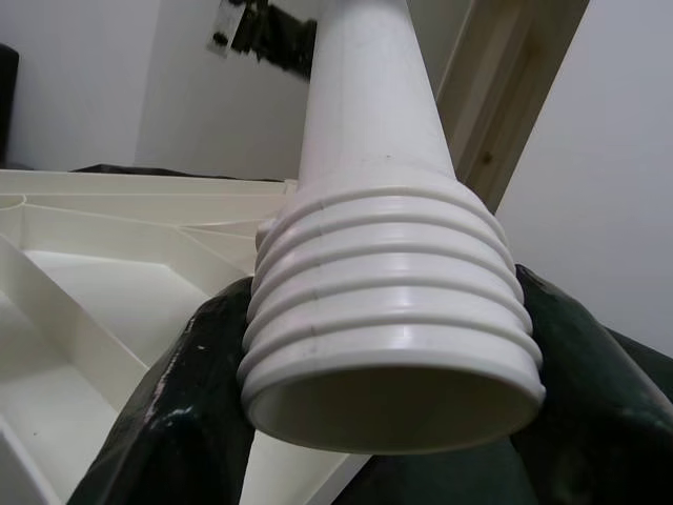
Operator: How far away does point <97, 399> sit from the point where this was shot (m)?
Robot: 0.179 m from the camera.
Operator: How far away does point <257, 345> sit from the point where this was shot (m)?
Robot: 0.061 m from the camera.
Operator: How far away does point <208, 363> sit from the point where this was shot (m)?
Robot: 0.062 m from the camera.
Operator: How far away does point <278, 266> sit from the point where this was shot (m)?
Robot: 0.067 m from the camera.
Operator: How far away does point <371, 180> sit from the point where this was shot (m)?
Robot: 0.066 m from the camera.
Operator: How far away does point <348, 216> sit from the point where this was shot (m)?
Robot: 0.063 m from the camera.
